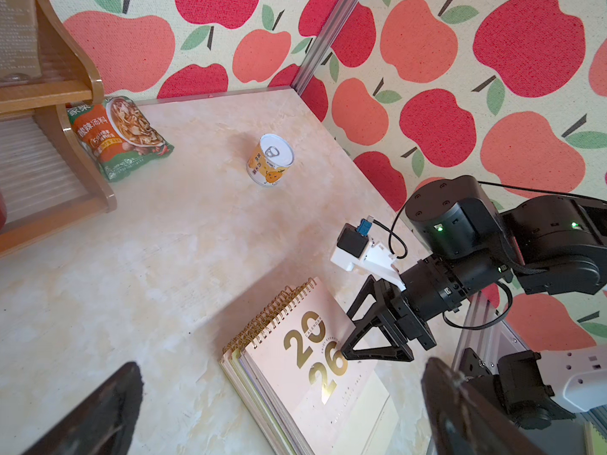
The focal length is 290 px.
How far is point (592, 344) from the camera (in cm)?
63.7
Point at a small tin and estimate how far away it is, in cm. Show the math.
Location: (273, 155)
Opposite edges: (257, 183), (283, 139)
Size in the image = √((283 − 257)² + (183 − 139)²) = 51 px
Actual size ≈ 9.4 cm
Distance = focal length × actual size ÷ size in the image = 290 × 9.4 ÷ 51 = 53.5 cm
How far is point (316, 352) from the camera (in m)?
0.351
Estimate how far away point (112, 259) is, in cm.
35.9
